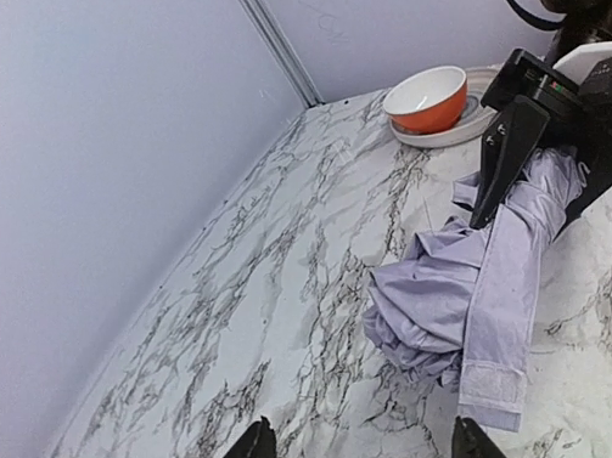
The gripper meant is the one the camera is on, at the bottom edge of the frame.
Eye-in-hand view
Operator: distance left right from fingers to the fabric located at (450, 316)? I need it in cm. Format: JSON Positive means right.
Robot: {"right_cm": 4.0}
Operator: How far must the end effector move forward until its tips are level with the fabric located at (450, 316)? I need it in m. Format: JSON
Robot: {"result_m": 0.083}
